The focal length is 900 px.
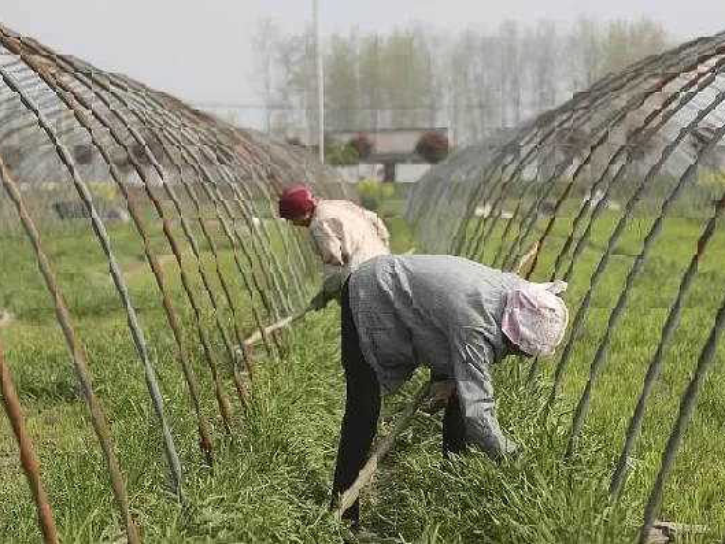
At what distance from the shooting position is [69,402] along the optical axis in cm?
686

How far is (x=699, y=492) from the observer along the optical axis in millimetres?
4644

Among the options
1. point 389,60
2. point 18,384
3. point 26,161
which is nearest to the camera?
point 18,384

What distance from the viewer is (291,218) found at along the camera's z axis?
5938 millimetres

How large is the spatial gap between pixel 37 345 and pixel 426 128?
45.9 metres

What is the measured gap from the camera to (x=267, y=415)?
4.94m

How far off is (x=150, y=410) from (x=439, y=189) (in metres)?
13.6

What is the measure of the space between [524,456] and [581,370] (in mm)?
3614

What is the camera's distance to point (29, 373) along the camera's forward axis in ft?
23.2

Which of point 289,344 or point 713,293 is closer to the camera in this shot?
point 289,344

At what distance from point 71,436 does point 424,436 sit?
2380mm

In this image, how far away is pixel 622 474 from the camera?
3669 millimetres

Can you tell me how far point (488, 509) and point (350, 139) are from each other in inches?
1693

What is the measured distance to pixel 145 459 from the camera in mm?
4393

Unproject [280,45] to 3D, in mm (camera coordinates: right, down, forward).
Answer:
(-6125, -16854, 66857)

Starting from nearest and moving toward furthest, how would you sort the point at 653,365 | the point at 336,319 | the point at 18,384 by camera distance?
the point at 653,365 → the point at 18,384 → the point at 336,319

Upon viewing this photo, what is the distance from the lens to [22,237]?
18.4m

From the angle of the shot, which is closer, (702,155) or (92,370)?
(702,155)

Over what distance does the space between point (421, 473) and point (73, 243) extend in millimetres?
15081

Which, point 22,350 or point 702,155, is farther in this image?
point 22,350

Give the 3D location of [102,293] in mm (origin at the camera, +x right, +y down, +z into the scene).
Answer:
(-3309, 279, 11438)

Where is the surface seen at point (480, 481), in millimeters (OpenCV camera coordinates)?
(515, 917, 3908)

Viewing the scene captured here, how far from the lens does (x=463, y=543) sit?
3789mm
